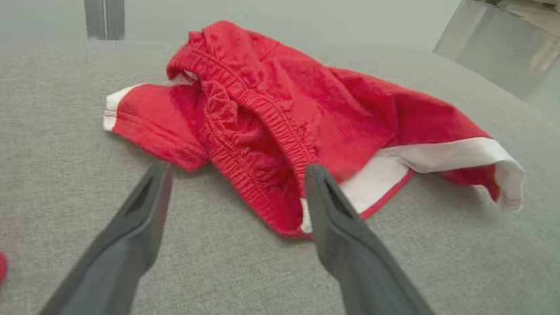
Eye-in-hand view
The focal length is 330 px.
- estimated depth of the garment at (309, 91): 0.297 m
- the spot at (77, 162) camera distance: 0.211 m
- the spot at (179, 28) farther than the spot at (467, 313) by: 0.467 m
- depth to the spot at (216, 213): 0.217 m
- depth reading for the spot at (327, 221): 0.087 m
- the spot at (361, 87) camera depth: 0.295 m
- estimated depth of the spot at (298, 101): 0.273 m
